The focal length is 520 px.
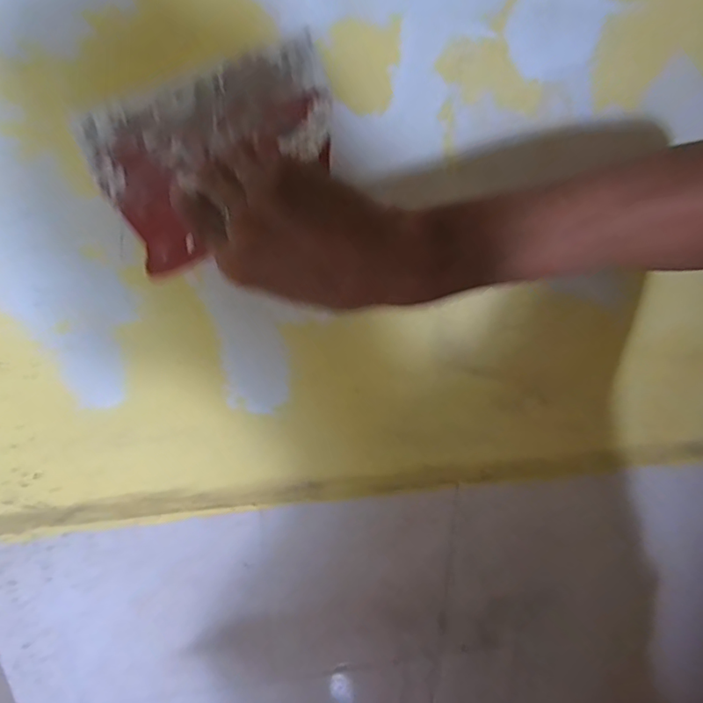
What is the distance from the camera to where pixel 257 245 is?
0.912ft

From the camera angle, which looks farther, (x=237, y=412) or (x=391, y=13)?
(x=237, y=412)

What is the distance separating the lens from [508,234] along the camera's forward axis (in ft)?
0.920

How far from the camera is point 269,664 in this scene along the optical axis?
595mm

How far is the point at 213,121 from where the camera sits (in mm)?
357

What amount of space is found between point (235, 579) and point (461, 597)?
10.37 inches

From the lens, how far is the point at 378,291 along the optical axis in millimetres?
288

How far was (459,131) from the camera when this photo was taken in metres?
0.407

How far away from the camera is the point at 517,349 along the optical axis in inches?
19.78

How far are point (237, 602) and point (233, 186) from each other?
43.8 cm

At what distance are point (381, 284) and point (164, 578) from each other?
40.8 cm

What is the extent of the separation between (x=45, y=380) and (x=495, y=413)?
0.404 m

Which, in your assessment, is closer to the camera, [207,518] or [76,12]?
[76,12]

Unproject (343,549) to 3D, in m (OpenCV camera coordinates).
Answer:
(-0.009, 0.210, 0.553)

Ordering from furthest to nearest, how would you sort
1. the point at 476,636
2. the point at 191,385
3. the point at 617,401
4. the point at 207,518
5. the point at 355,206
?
1. the point at 476,636
2. the point at 617,401
3. the point at 207,518
4. the point at 191,385
5. the point at 355,206

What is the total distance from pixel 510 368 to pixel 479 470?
0.114 metres

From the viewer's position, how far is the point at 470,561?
0.590 metres

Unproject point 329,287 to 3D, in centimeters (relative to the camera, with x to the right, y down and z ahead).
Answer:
(-1.2, -3.5, 28.8)

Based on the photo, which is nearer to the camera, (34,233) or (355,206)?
(355,206)

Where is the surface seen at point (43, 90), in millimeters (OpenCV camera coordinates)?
(-205, -174, 348)

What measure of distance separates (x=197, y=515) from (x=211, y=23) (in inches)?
15.98

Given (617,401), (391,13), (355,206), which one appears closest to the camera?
(355,206)

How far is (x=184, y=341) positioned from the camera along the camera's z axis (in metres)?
0.430
